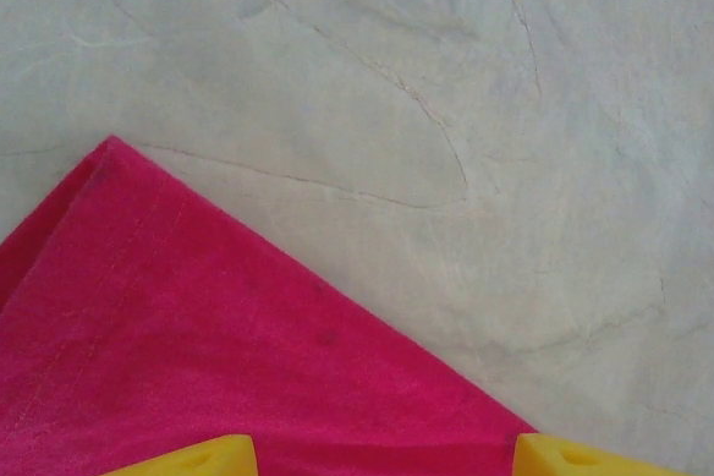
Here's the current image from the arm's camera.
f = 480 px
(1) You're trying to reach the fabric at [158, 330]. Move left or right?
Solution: Left.
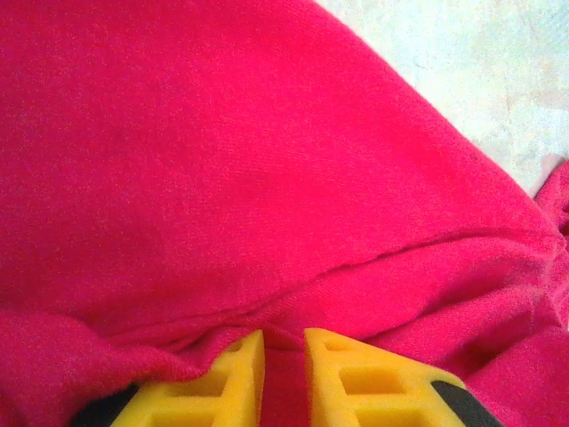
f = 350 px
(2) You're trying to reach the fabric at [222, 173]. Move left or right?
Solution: Left.
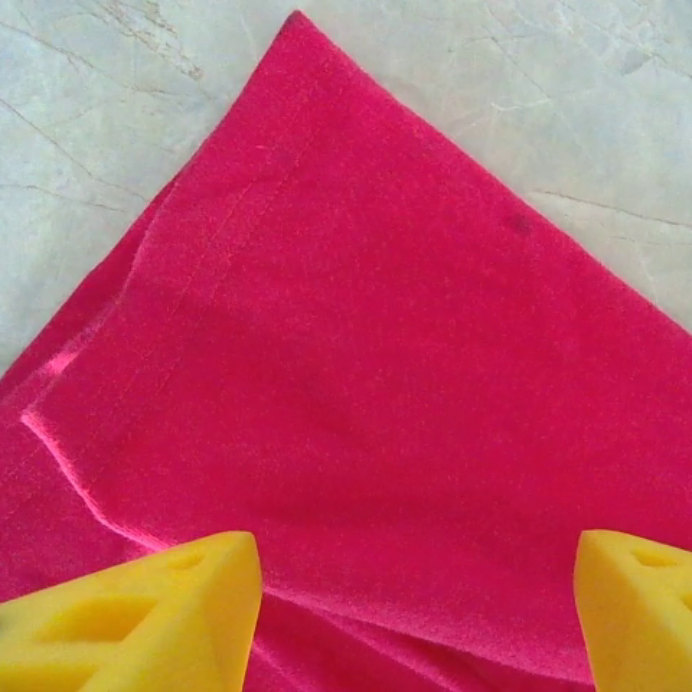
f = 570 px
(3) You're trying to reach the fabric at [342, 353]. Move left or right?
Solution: Left.
